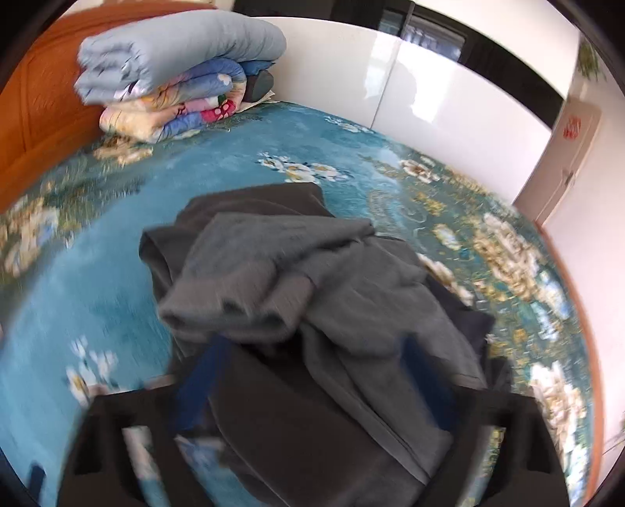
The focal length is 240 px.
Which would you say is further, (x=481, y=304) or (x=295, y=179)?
(x=295, y=179)

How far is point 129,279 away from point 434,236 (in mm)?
543

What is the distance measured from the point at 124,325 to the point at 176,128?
62.4 centimetres

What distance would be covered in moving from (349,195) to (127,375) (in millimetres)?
481

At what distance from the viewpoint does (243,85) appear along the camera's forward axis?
2.233ft

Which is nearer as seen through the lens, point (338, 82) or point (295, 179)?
point (295, 179)

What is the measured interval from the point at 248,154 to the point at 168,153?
8.50 inches

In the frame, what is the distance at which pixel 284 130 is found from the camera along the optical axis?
690 millimetres

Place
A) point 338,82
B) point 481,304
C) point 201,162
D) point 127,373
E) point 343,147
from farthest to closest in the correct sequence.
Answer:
1. point 338,82
2. point 343,147
3. point 201,162
4. point 481,304
5. point 127,373

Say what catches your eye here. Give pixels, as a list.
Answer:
- headboard (35,117)
- folded quilts (176,74)

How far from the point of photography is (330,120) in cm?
91.5

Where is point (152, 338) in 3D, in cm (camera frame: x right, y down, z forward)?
(-17.6, 7.8, 21.5)

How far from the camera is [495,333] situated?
12.21 inches

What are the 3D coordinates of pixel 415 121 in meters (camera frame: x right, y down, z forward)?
(0.557, -0.787, 1.026)

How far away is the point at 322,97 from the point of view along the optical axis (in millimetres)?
1072

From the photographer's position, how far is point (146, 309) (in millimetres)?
234

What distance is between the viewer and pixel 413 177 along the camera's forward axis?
2.143 ft

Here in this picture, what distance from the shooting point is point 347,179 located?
52.6cm
